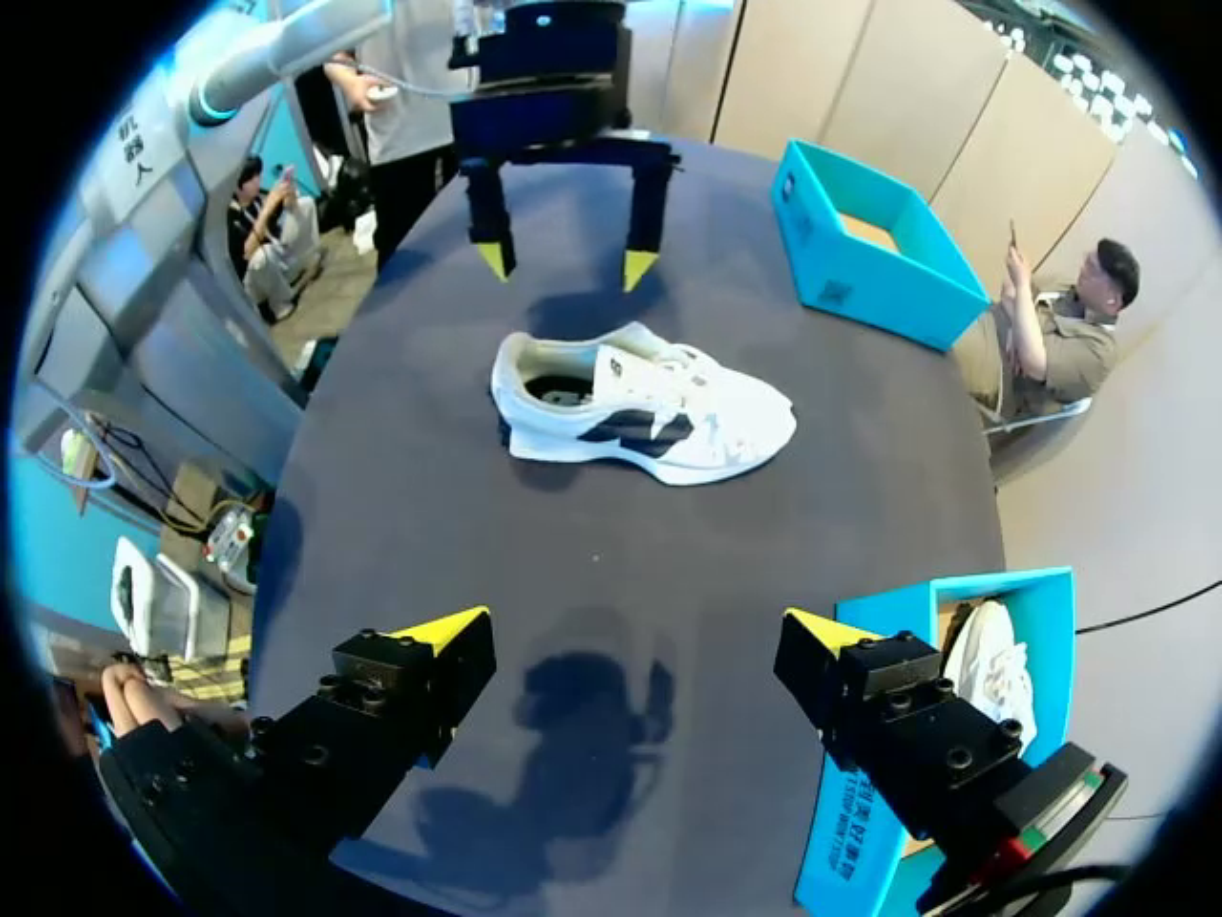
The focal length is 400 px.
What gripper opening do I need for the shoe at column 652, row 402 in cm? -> Approximately 11.6 cm.
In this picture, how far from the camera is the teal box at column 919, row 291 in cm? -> Approximately 43.1 cm.
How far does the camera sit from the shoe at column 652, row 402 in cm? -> Approximately 31.9 cm.
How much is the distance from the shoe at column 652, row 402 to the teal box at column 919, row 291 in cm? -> Approximately 45.5 cm.
